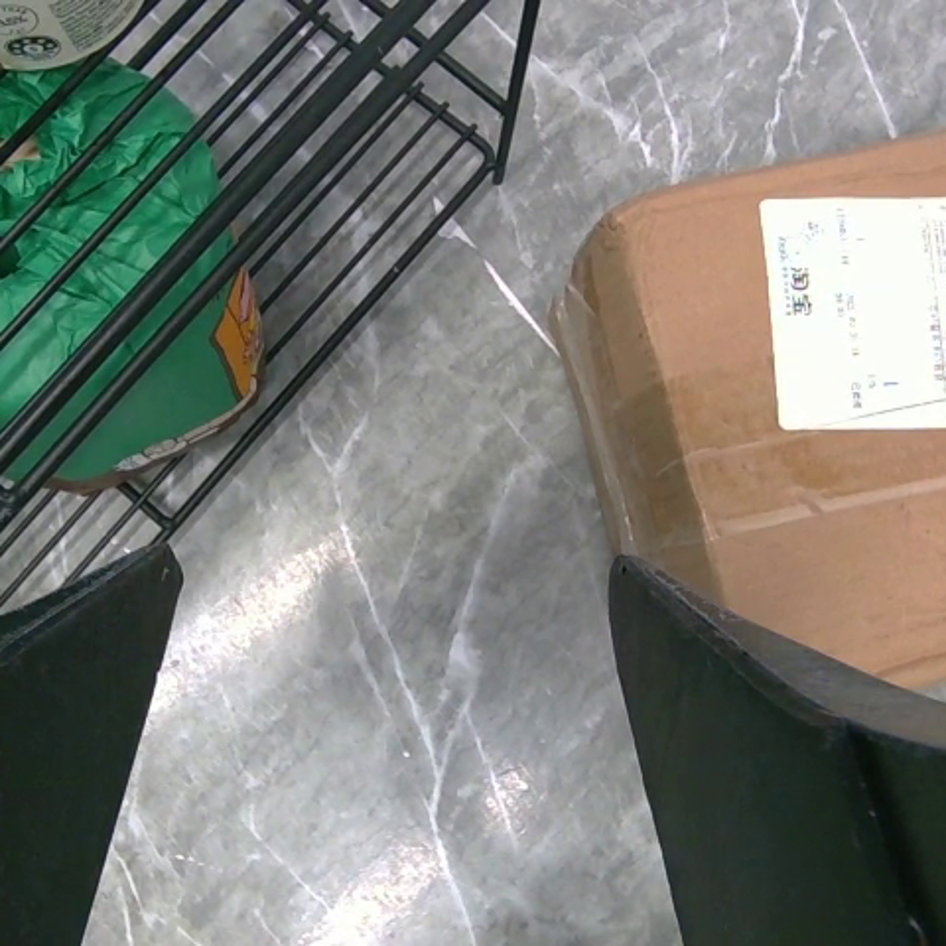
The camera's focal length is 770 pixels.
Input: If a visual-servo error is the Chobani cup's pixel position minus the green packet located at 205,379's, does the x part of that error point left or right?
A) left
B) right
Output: A
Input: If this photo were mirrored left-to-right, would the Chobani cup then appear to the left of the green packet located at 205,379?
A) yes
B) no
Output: B
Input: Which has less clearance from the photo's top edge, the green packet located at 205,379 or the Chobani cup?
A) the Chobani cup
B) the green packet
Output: A
